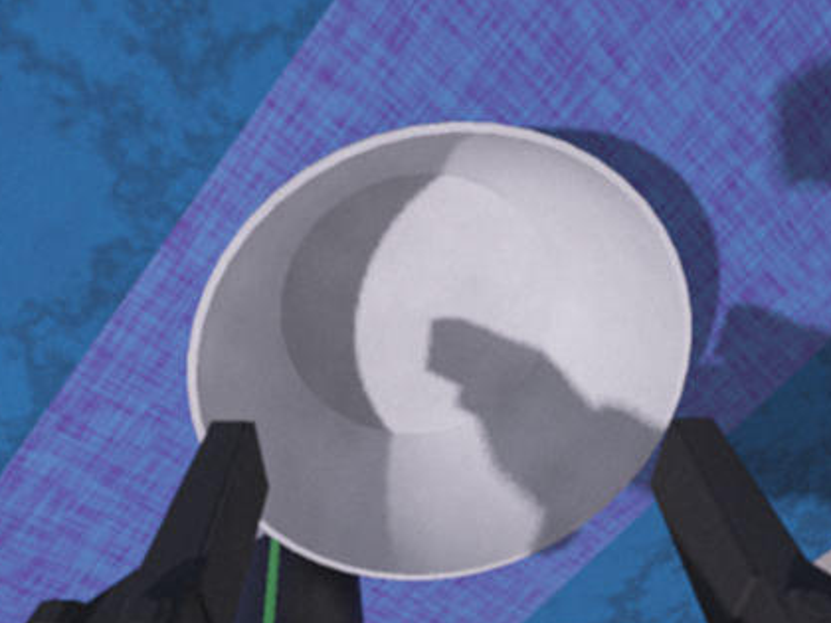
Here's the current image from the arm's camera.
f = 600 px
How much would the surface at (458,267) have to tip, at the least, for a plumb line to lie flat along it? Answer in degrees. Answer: 90
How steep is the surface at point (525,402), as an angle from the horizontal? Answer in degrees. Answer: 61
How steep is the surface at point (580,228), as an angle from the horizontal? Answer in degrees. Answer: 67
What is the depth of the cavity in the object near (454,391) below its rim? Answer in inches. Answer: 2.4
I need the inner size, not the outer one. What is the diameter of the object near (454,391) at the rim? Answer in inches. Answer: 5.7
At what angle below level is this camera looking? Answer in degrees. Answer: 67
